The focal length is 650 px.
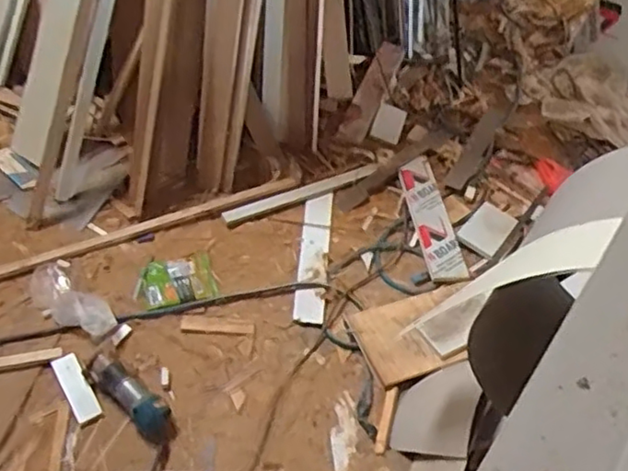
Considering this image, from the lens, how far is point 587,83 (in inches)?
103.37

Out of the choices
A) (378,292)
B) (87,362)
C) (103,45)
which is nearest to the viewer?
(87,362)

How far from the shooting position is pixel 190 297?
176.4 centimetres

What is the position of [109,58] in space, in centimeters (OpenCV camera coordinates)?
(-64.4, -55.7, 204.6)

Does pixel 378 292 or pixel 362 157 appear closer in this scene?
pixel 378 292

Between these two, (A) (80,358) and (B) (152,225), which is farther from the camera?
(B) (152,225)

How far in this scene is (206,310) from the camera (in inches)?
67.24

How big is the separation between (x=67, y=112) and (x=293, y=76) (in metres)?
0.762

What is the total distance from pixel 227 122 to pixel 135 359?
83.1 cm

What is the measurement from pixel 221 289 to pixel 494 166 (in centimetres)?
102.0

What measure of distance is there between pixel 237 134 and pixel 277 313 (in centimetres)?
65.5

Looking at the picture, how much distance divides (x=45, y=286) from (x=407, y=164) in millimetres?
1164

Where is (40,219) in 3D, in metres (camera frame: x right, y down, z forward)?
(-0.805, -0.047, 1.912)

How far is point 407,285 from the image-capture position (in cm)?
183.8

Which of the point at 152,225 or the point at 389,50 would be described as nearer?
the point at 152,225

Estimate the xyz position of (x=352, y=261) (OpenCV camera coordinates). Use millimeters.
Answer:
(110, 75, 1872)

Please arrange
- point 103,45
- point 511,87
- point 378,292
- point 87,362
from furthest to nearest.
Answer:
point 511,87 > point 103,45 > point 378,292 > point 87,362

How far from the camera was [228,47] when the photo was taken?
2063mm

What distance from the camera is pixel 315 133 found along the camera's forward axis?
2158 millimetres

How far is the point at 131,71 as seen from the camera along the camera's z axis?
206.8 centimetres

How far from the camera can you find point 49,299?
167.3 centimetres

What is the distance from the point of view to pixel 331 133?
2194 mm

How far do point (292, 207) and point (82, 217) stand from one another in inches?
24.09
